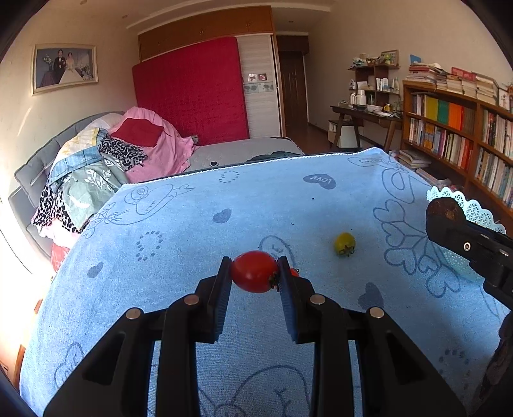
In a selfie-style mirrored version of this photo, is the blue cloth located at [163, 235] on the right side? Yes.
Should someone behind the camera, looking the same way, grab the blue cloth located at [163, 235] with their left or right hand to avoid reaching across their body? Left.
